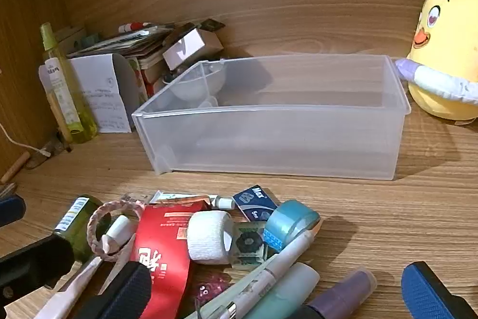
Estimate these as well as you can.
<question>If the photo were rotated 360 degrees, which side would the yellow chick plush end up on, right or left?</question>
<answer>right</answer>
<question>Cropping away the lower part of the picture bit by bit, which of the yellow chick plush or the red packet at (162, 230) is the last to remain?</question>
<answer>the yellow chick plush</answer>
<question>If I put my fingers on the right side of the red packet at (162, 230), from the camera's view, are they between the red packet at (162, 230) and the yellow chick plush?</question>
<answer>yes</answer>
<question>When a scanner sweeps this picture from top to bottom, does it reach the yellow chick plush earlier than the red packet at (162, 230)?</question>
<answer>yes</answer>
